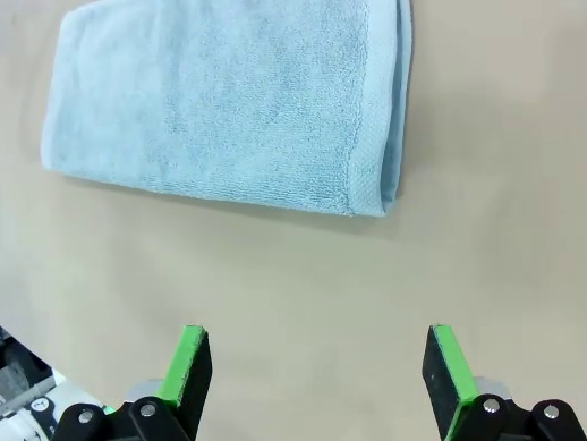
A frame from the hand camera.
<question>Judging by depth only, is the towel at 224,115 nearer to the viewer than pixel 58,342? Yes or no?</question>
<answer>Yes.</answer>
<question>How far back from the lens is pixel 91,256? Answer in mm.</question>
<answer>402 mm.</answer>
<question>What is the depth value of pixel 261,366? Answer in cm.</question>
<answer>32.4 cm.</answer>
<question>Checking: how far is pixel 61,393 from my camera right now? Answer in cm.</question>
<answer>64.7 cm.</answer>
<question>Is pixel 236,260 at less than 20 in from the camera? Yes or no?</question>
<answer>Yes.</answer>
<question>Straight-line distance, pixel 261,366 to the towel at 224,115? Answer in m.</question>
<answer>0.201 m.</answer>
